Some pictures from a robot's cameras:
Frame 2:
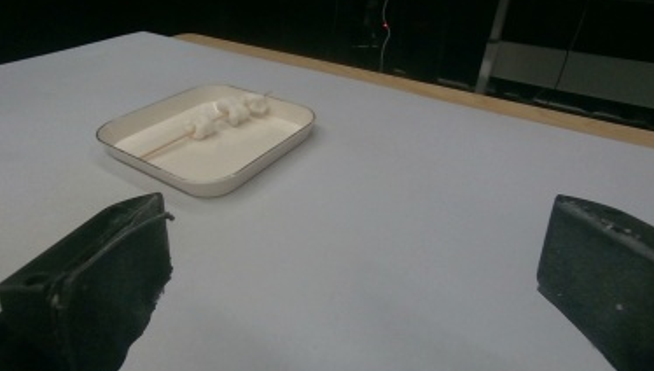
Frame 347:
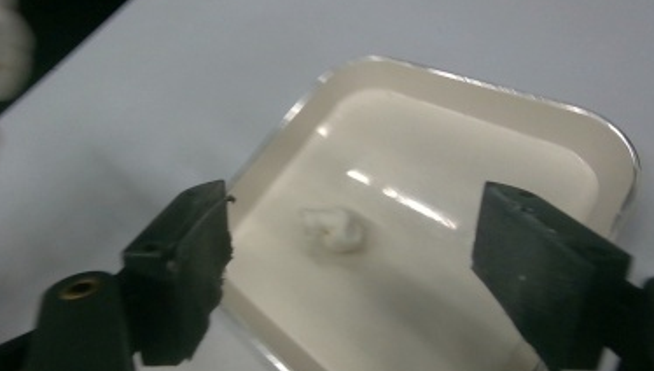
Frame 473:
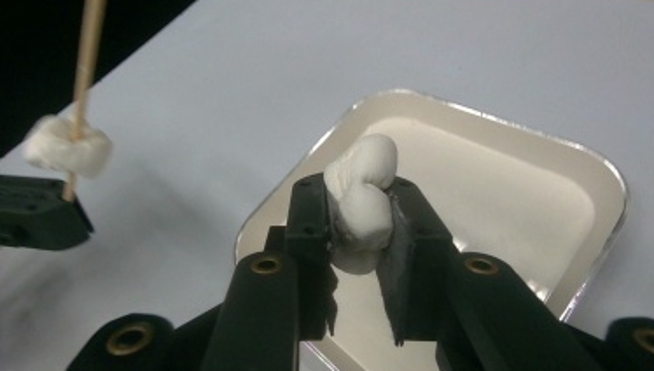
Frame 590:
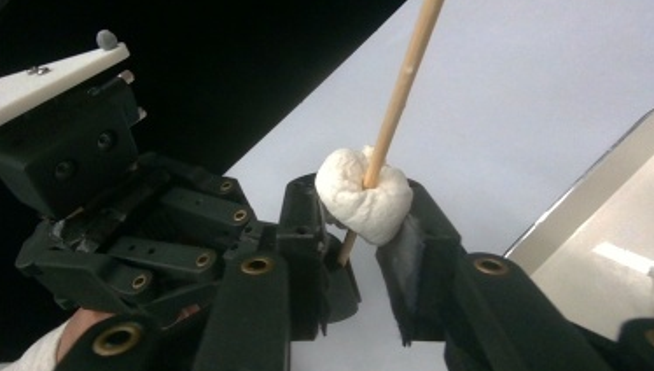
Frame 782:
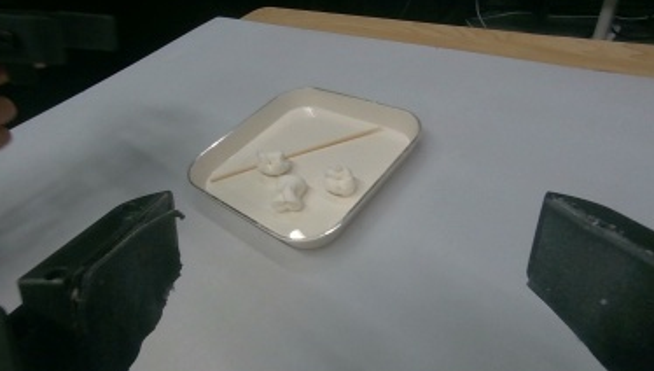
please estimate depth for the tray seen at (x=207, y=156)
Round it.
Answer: Around 32 centimeters
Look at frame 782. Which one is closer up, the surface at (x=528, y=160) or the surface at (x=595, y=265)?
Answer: The surface at (x=595, y=265)
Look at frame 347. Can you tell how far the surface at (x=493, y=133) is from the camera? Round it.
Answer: Around 18 centimeters
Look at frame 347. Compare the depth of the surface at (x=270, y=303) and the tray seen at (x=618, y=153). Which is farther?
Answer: The surface at (x=270, y=303)
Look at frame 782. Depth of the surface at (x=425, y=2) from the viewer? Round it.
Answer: Around 155 centimeters
